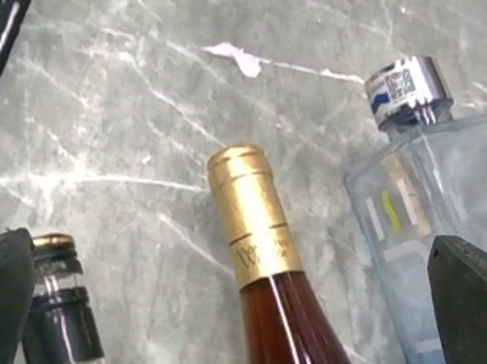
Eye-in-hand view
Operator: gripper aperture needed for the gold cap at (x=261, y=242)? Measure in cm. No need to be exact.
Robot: 3 cm.
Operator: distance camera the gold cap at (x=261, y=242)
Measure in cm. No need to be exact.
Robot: 29 cm.
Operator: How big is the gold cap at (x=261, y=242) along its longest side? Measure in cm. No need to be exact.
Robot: 6 cm.
